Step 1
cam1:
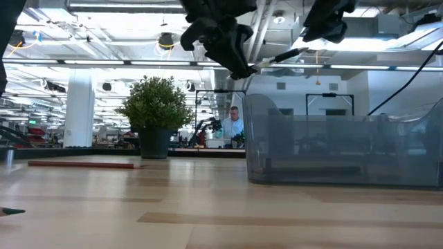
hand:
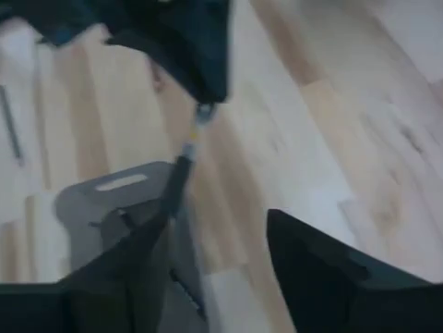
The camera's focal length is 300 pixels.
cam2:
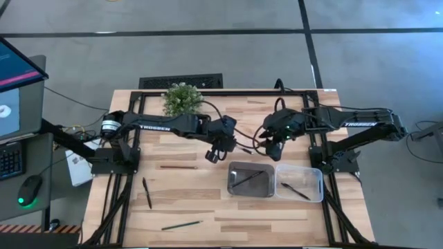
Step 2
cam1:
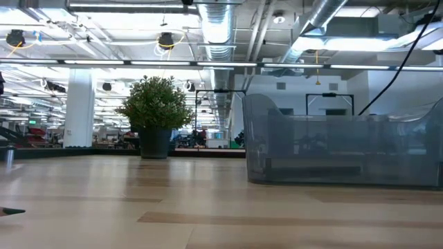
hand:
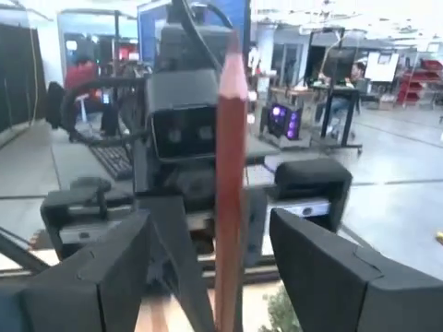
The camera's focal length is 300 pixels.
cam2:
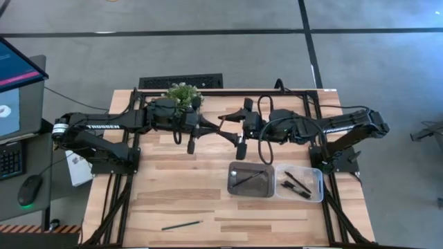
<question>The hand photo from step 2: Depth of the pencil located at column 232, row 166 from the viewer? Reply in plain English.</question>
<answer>The z-distance from the camera to the pencil located at column 232, row 166 is 8.4 centimeters.</answer>
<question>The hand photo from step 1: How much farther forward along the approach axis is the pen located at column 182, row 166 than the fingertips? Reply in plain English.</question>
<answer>The pen located at column 182, row 166 lies ahead of the gripper tips, along the gripper axis, by 6.8 centimeters.</answer>
